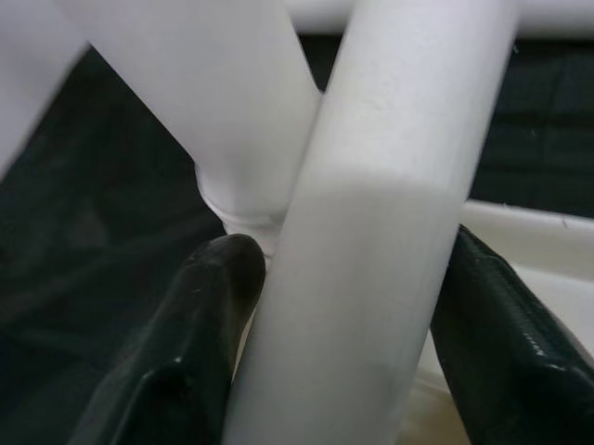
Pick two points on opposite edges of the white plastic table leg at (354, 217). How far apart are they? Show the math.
Real size: about 3.2 cm
Edge pixels: (293, 199), (450, 247)
Size in pixels = sqrt((450 - 293)^2 + (247 - 199)^2) = 164 px
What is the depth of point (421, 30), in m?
0.074
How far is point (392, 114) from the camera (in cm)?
7.1
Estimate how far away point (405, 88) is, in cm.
7.2
